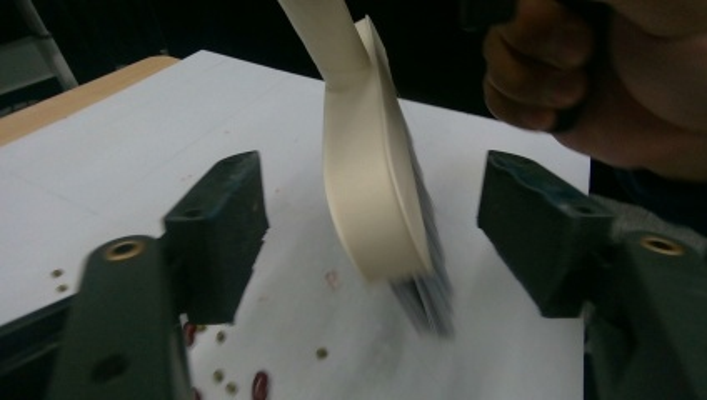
Give the depth of point <187, 45> relative to the camera. I need it in m. -> 1.067 m
Need depth of point <421, 382> from the camera. I need it in m. -> 0.191 m
What's the camera's distance to point <626, 365> in m? -> 0.064 m
Is it point <55, 147> or point <27, 115> that's farther from the camera? -> point <27, 115>
Tell me how far into the scene point <79, 62> sits, measured from the camera. I need it in m. -> 1.498 m
